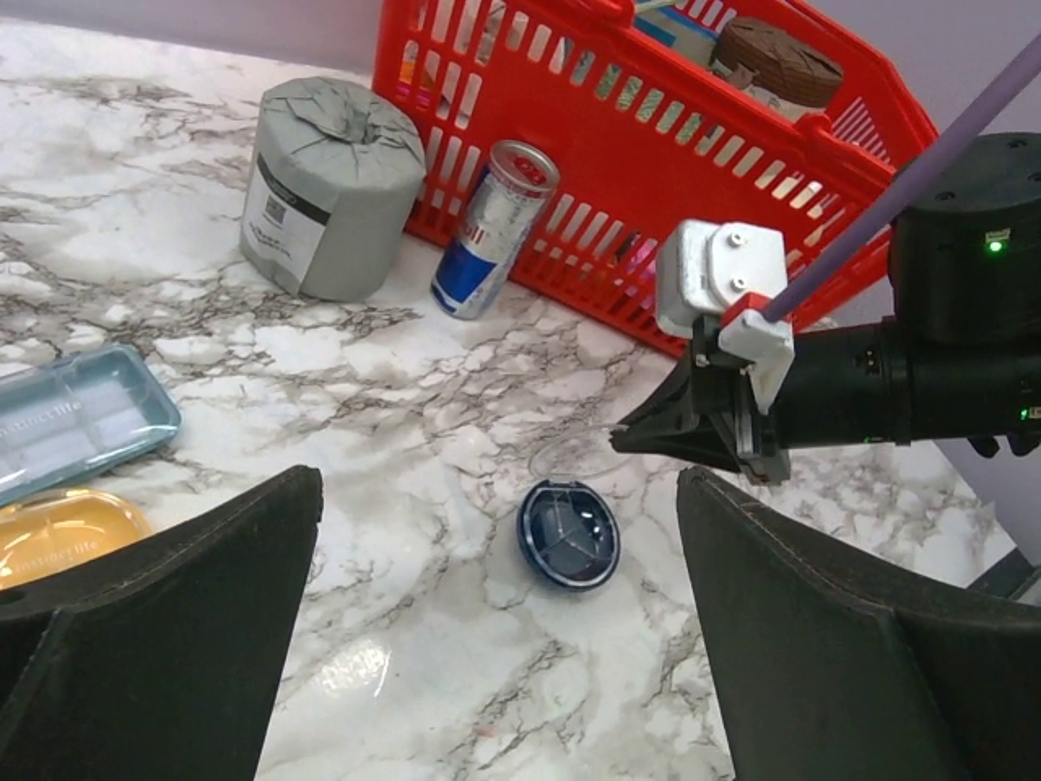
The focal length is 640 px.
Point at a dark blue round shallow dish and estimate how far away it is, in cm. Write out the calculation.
Pixel: (565, 524)
Edges: (568, 482), (568, 588)
Size in pixels = 588 − 482 = 106 px
Real size ≈ 7.0 cm
Depth = focal length × real size ÷ size in pixels = 640 × 7.0 ÷ 106 = 42.3 cm
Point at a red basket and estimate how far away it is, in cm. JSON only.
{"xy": [709, 155], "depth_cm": 42.8}
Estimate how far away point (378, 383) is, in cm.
44.2
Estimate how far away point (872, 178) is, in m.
0.407
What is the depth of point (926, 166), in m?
0.207
